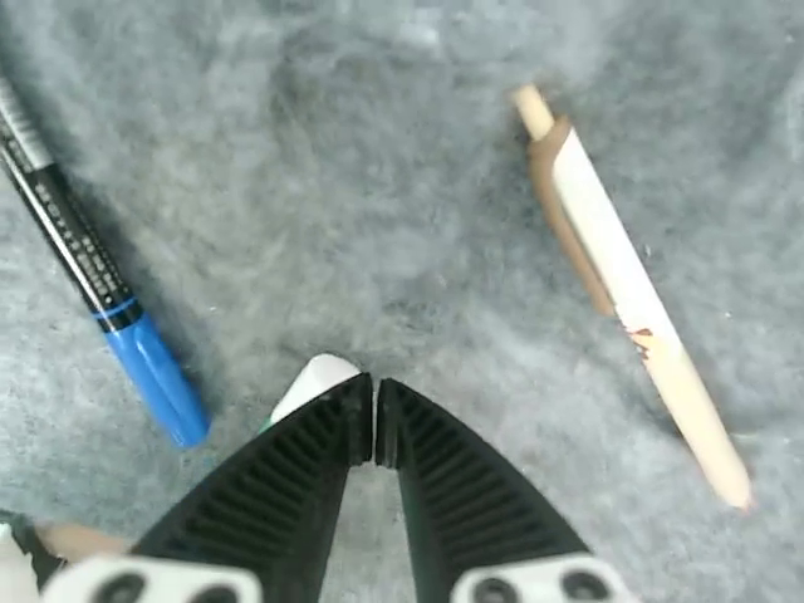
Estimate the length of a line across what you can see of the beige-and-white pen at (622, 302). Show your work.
Physical size ≈ 1.3 cm
Endpoints: (603, 313), (653, 287)
Size in the image = sqrt((653 - 603)^2 + (313 - 287)^2) = 56 px
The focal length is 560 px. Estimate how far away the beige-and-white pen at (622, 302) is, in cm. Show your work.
Depth = focal length * physical size / size in the image = 560 * 1.3 / 56 = 13.0 cm
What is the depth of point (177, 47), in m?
0.119
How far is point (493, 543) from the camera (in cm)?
8.6
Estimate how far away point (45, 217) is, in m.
0.130
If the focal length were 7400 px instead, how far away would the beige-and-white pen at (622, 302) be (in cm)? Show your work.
Depth = focal length * physical size / size in the image = 7400 * 1.3 / 56 = 171.8 cm
